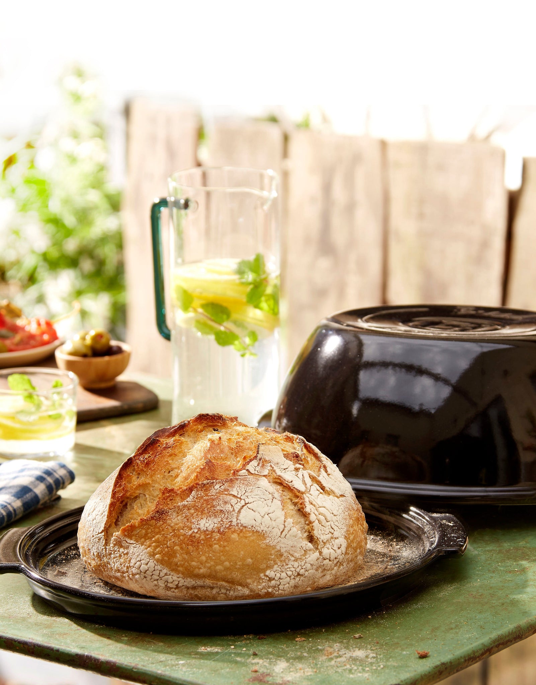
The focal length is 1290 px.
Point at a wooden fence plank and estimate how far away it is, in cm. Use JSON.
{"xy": [146, 183], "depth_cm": 233.1}
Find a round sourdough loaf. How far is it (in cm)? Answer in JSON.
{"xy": [224, 516], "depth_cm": 97.4}
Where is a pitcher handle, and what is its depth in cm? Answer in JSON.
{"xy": [159, 266], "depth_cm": 145.7}
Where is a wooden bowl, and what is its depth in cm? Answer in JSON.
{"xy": [95, 366], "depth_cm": 153.1}
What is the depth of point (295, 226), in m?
2.131
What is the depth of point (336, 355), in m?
1.179
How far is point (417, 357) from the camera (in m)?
1.139
